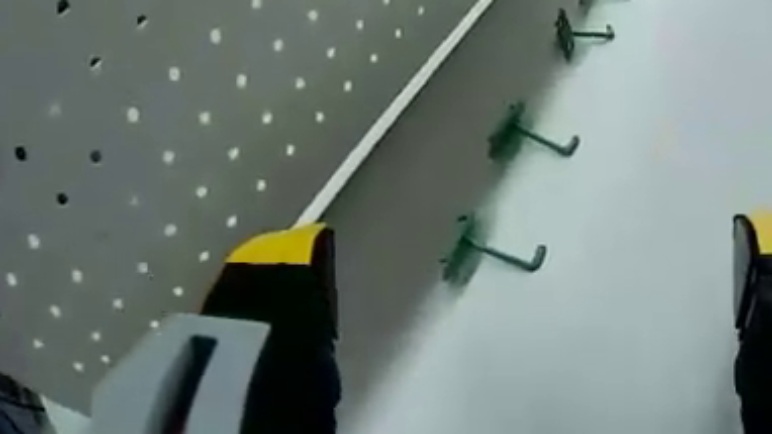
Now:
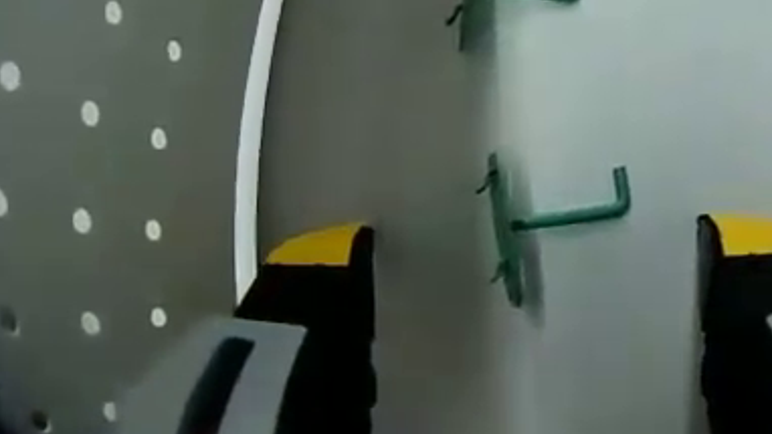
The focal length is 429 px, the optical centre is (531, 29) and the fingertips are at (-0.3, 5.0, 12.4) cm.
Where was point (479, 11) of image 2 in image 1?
[511, 145]
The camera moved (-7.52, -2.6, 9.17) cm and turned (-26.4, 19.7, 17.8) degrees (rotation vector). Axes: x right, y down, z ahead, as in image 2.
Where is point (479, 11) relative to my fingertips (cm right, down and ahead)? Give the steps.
Match in image 1: (511, 145)
Lens distortion: small
Without the rotation = (511, 145) rotated by (26.4, -19.7, -17.8) degrees = (364, -29)
Shift in x = 364 - 479 = -115 px
Pixels from centre = 364 - 531 = -167 px
Depth = (focal length × move right - pixels from centre × move ahead) / shift = (429 × (-7.52) - (-167) × 9.17) / (-115) = (-3226.08 - (-1531.39)) / (-115) = -1694.69 / (-115) = 14.7 cm
Right of the camera = (x - centre x) × depth / focal length = (479 - 531) × 14.7 / 429 = -1.8 cm
Down from the camera = (y - centre y) × depth / focal length = (11 - 29) × 14.7 / 429 = -0.6 cm
From the fingertips = (right, down, depth) - fingertips = (-1.8, -0.6, 14.7) - (-0.3, 5.0, 12.4) = (-1.5, -5.6, 2.3) cm
Is that point where the fingertips would close? no
